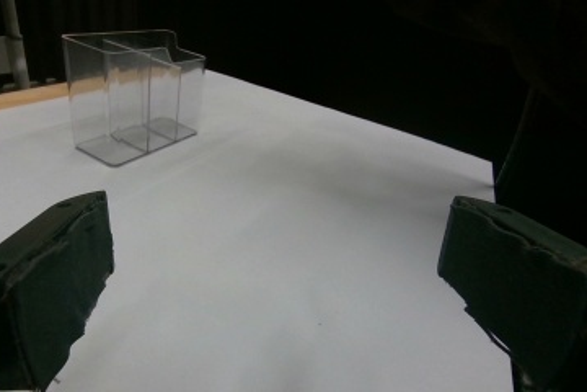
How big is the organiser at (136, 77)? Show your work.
Real size ~ 13.3 cm
Edge pixels: (70, 101), (201, 93)
Size in the image = sqrt((201 - 70)**2 + (101 - 93)**2) = 131 px
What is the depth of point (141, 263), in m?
0.231
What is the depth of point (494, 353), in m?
0.216
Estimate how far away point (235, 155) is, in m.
0.383
